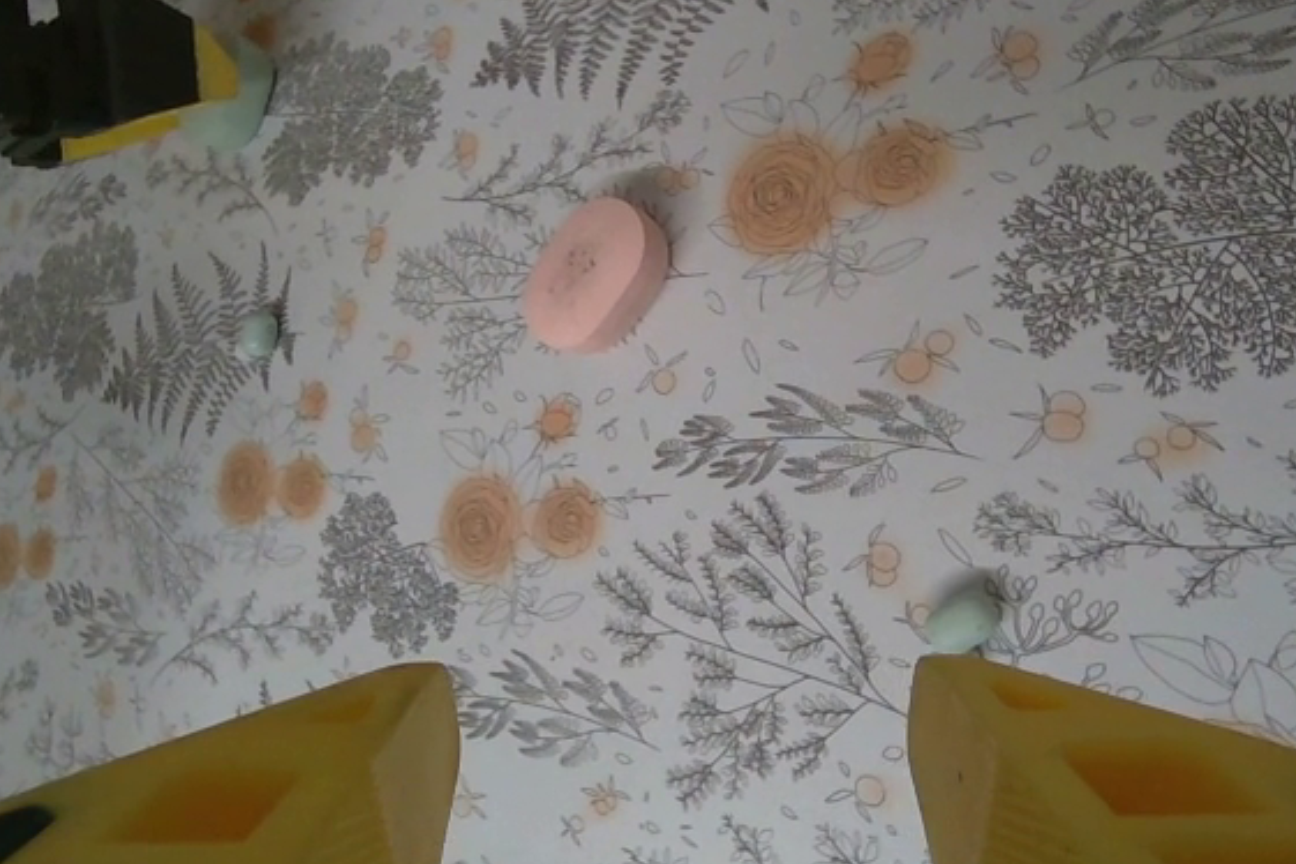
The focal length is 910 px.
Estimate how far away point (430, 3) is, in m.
0.423
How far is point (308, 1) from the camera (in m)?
0.469
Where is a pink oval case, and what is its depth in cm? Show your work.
Position in the image: (597, 278)
Edge pixels: (545, 344), (644, 216)
Apparent span = √((644 - 545)² + (344 - 216)²) = 162 px
Physical span ≈ 5.8 cm
Distance = focal length × physical span / apparent span = 910 × 5.8 / 162 = 32.6 cm
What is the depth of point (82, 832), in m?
0.061
